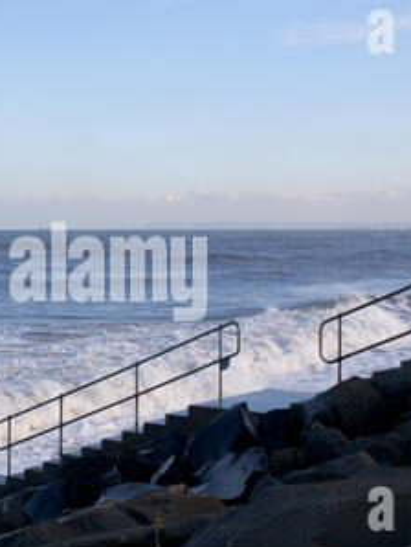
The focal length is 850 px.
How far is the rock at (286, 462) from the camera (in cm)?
762.9
